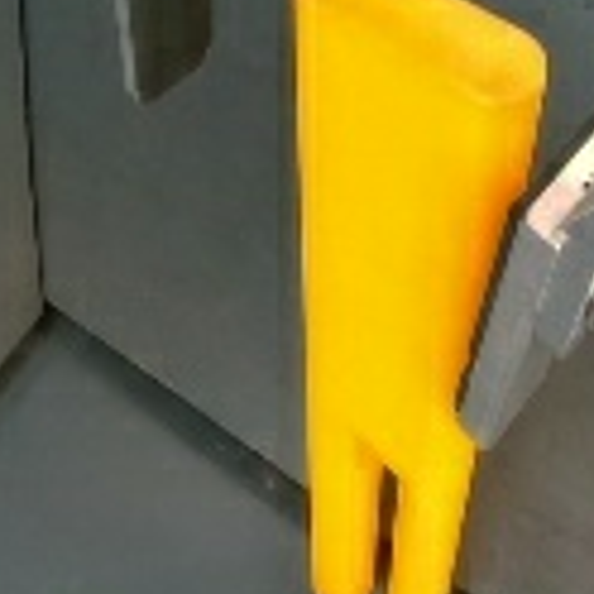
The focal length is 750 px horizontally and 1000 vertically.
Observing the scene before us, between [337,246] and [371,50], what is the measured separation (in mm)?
33

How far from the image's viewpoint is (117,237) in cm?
26.3

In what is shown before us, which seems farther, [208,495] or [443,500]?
[208,495]

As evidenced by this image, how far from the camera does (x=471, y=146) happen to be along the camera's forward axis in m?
0.110

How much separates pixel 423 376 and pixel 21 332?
0.577ft

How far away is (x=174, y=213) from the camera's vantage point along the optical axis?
0.254m

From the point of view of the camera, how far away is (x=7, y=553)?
0.763 ft

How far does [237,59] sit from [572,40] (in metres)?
0.101

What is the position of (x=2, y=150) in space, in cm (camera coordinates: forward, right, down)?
(27.0, -10.7, -4.0)

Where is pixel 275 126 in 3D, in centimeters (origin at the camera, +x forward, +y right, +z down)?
(24.1, -0.7, -4.0)

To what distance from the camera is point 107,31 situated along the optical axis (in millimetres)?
267

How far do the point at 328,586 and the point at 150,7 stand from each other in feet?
0.439

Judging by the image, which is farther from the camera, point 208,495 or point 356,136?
point 208,495

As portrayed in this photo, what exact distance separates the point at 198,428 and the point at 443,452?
0.401 feet

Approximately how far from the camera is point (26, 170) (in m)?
0.276

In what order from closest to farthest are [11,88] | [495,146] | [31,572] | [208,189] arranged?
[495,146] → [31,572] → [208,189] → [11,88]

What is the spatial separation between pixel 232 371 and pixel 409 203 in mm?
131

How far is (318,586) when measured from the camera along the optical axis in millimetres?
219

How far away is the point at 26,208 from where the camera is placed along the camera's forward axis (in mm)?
274

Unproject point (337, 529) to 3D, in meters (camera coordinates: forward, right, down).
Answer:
(0.196, 0.011, 0.046)

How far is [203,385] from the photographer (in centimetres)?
24.8

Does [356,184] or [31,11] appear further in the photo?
[31,11]

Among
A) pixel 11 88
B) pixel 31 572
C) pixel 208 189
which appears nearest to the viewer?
pixel 31 572
